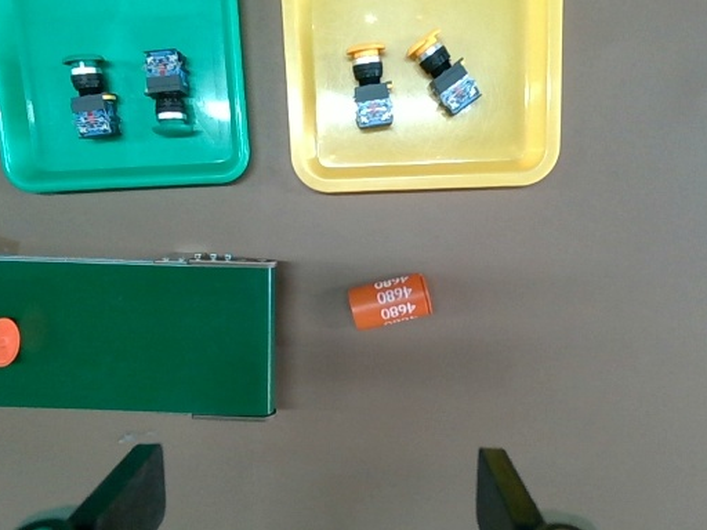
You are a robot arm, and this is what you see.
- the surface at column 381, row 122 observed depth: 52 centimetres
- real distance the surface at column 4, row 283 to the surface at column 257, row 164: 27 centimetres
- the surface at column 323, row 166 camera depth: 55 centimetres
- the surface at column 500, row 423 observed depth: 59 centimetres
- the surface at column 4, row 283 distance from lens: 52 centimetres
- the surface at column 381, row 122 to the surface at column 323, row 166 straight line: 8 centimetres
